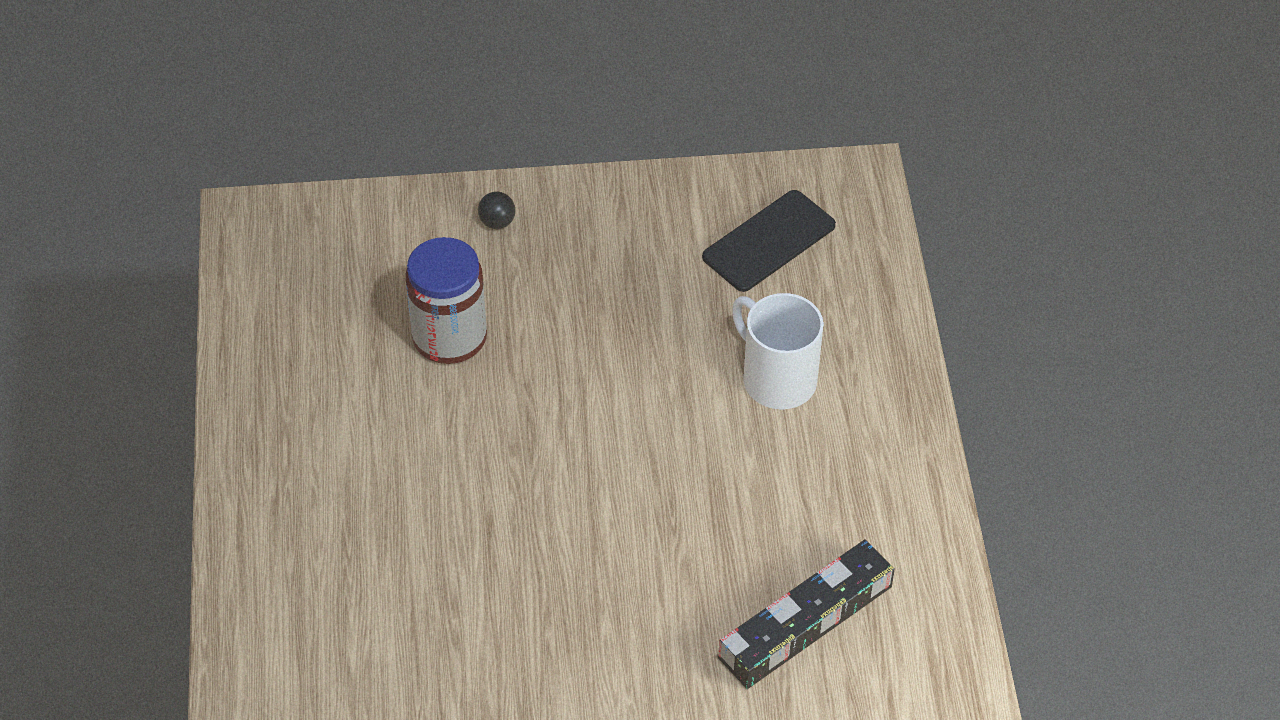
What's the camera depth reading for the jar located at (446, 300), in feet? 8.2ft
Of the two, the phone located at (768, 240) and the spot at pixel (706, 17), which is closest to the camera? The phone located at (768, 240)
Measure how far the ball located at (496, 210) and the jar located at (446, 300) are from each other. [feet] 0.7ft
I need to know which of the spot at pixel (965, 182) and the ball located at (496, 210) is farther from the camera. The spot at pixel (965, 182)
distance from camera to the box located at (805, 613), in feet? 7.7ft
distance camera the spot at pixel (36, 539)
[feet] 10.7ft
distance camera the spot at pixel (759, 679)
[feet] 7.7ft
